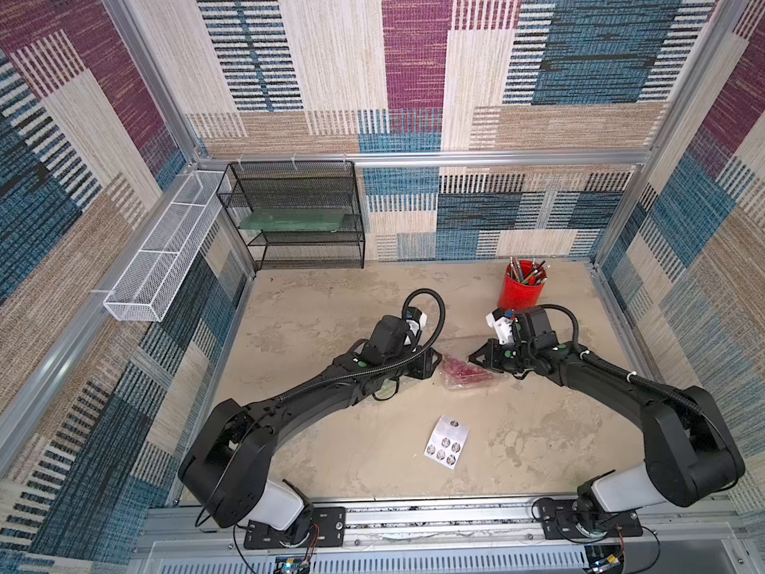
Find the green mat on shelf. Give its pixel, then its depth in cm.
(264, 219), 99.3 cm
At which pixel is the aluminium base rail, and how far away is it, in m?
(432, 535), 0.741 m
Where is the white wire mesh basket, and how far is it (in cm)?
(141, 296), 70.4 cm
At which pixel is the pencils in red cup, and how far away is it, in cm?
(537, 275), 98.5 cm
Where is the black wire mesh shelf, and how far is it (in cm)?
(302, 216), 100.8 cm
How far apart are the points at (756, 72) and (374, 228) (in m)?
0.933
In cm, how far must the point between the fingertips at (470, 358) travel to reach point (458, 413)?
14.1
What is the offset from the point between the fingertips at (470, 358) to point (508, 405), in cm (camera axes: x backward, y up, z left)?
-3.0, -12.4, -10.0
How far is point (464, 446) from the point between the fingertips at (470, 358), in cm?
20.0
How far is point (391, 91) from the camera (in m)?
0.838
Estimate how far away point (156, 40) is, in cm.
75.5
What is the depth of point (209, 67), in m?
0.793
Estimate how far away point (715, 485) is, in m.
0.445
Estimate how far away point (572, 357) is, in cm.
63.7
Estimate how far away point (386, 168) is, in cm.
100.6
